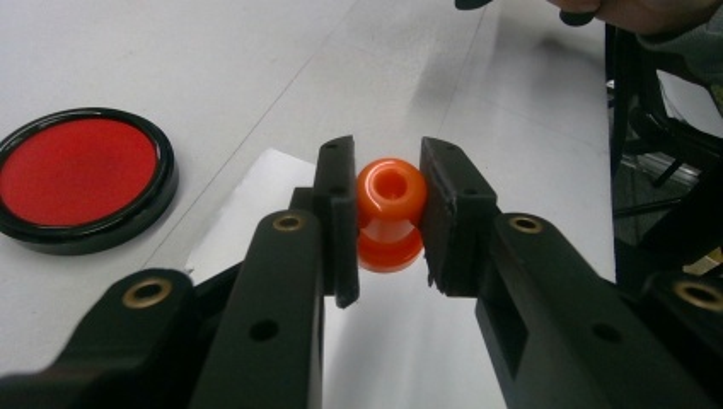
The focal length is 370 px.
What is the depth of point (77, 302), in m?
0.135
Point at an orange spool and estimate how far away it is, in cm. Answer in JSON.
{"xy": [389, 183], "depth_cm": 9.8}
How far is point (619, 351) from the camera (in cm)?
4.7
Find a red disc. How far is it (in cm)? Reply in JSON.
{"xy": [75, 174], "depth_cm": 15.0}
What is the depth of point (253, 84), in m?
0.213
